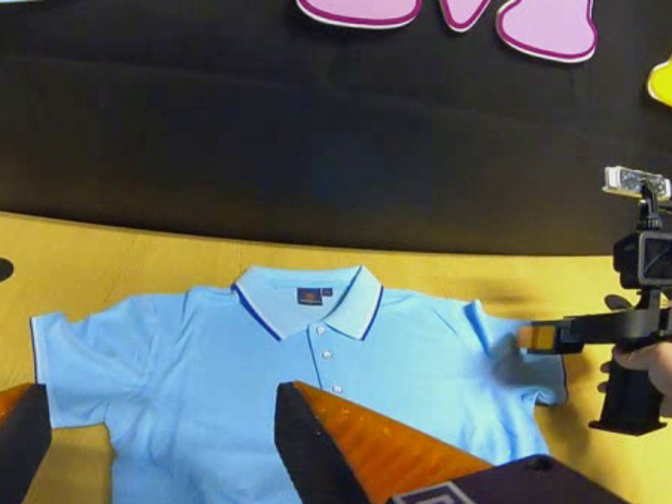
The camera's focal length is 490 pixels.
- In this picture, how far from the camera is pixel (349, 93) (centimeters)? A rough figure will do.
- 43 cm.
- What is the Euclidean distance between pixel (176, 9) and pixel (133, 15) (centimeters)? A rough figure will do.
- 4 cm.
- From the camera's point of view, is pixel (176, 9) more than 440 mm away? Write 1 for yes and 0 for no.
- 0
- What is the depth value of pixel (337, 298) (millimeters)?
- 521 mm.
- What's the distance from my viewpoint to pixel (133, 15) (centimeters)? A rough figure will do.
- 33 cm.
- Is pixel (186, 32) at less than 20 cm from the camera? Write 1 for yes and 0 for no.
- 0
